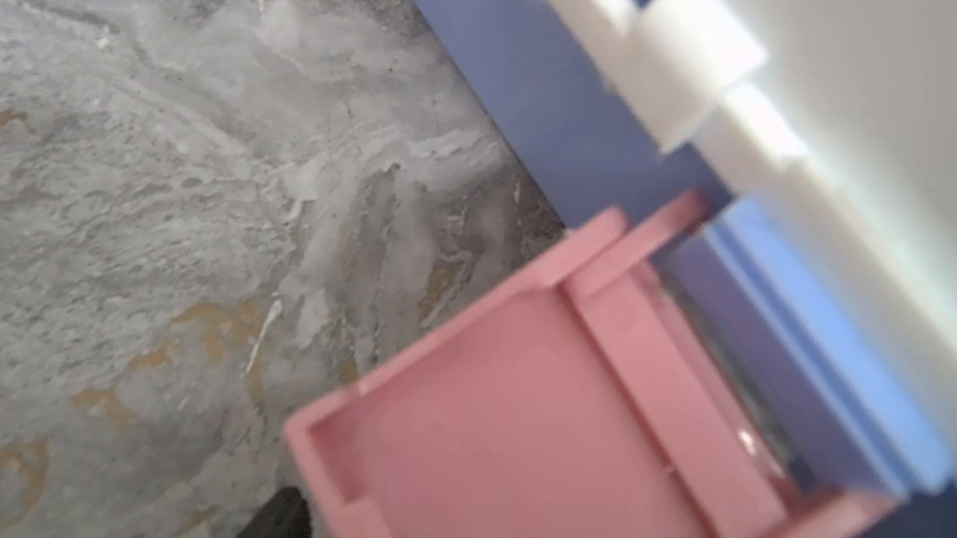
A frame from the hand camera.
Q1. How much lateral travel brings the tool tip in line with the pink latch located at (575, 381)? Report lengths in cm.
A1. 1.0 cm right

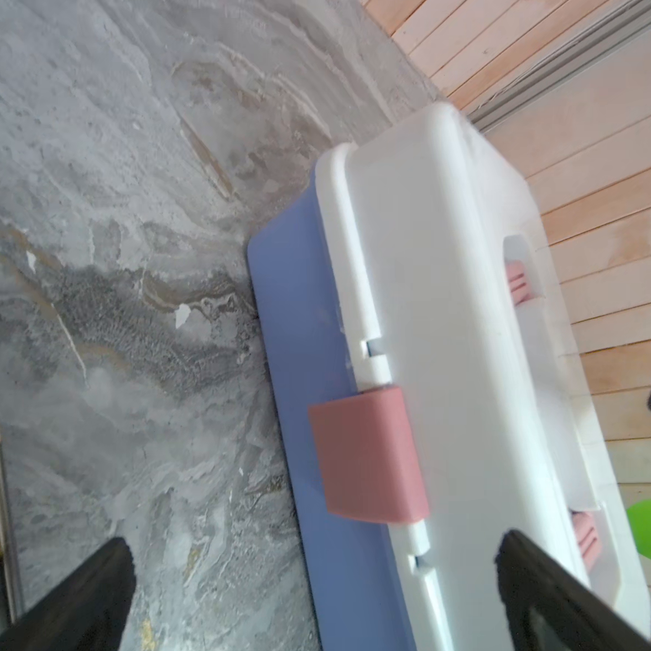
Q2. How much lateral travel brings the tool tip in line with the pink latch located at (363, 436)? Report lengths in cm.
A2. 2.1 cm right

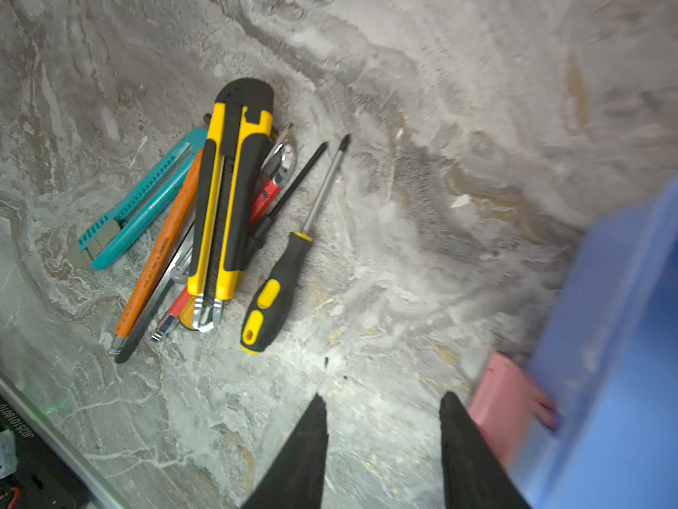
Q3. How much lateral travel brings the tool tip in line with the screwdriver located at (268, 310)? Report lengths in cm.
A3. 7.1 cm left

